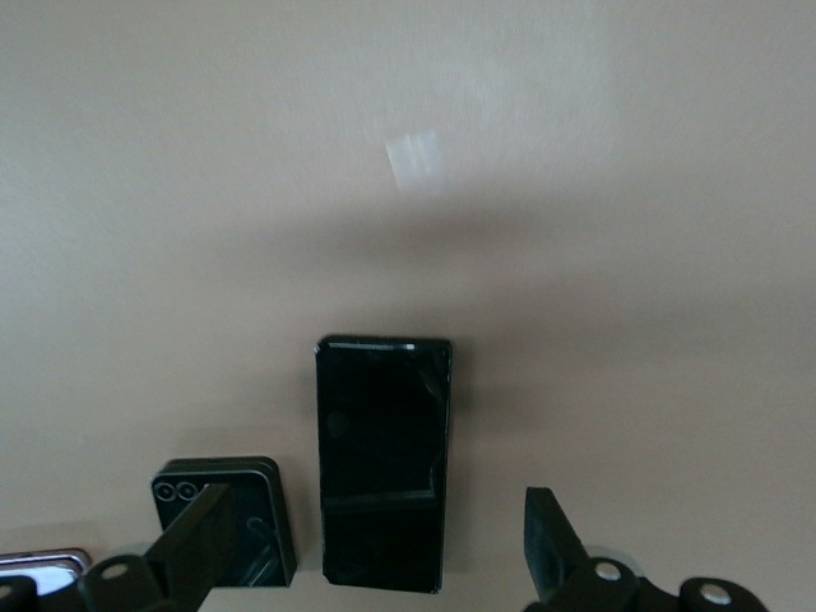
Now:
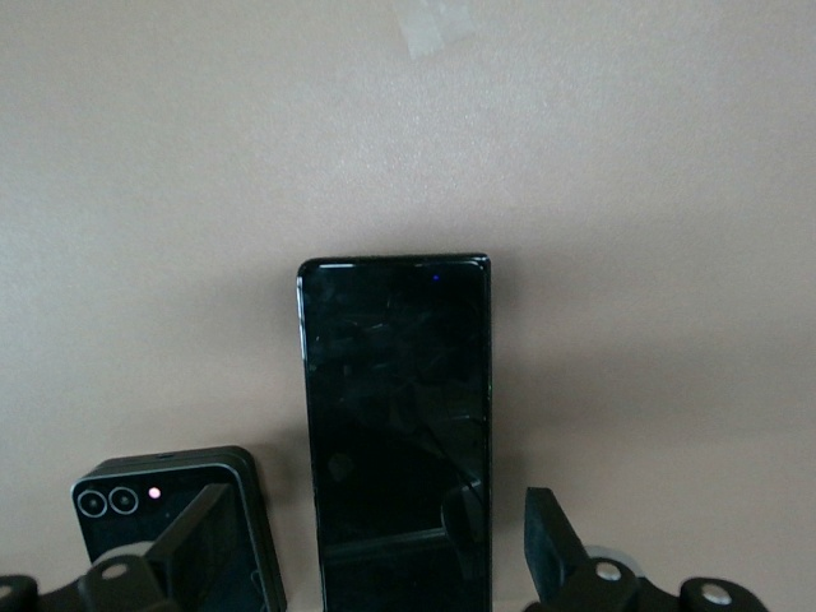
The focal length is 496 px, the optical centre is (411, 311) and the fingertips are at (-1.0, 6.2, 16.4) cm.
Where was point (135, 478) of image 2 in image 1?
[194, 477]
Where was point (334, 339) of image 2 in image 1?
[339, 395]
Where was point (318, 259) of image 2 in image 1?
[329, 338]
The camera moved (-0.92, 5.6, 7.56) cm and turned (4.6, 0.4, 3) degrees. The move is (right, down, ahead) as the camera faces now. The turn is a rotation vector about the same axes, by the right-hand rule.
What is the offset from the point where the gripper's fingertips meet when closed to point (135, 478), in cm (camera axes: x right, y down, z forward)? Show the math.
Same point in image 1: (194, 477)
Lens distortion: small
With the camera's turn undone = (194, 477) rotated by (-4.6, -0.4, -3) degrees = (193, 535)
Disparity in x = 193 - 135 = 58 px
Pixels from centre = 193 - 411 = -218 px
Depth = (focal length * move right - pixels from centre * move ahead) / disparity = (496 * (-0.92) - (-218) * 7.56) / 58 = (-456.32 - (-1648.08)) / 58 = 1191.76 / 58 = 20.5 cm
Right of the camera ≈ -11.6 cm
Down from the camera ≈ 7.0 cm
From the fingertips = (right, down, depth) - fingertips = (-11.6, 7.0, 20.5) - (-1.0, 6.2, 16.4) = (-10.6, 0.8, 4.1) cm
Would the fingertips close on that exact spot? no
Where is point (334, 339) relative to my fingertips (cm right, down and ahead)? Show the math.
Same point in image 1: (339, 395)
Lens distortion: small
With the camera's turn undone = (339, 395) rotated by (-4.6, -0.4, -3) degrees = (340, 441)
Disparity in y = 441 - 339 = 102 px
Pixels from centre = 441 - 311 = 130 px
Depth = (focal length * move down - pixels from centre * move ahead) / disparity = (496 * 5.6 - 130 * 7.56) / 102 = (2777.6 - 982.8) / 102 = 1794.8 / 102 = 17.6 cm
Right of the camera = (x - centre x) * depth / focal length = (334 - 411) * 17.6 / 496 = -2.7 cm
Down from the camera = (y - centre y) * depth / focal length = (339 - 311) * 17.6 / 496 = 1.0 cm
From the fingertips = (right, down, depth) - fingertips = (-2.7, 1.0, 17.6) - (-1.0, 6.2, 16.4) = (-1.7, -5.2, 1.2) cm
Would the fingertips close on that exact spot? no
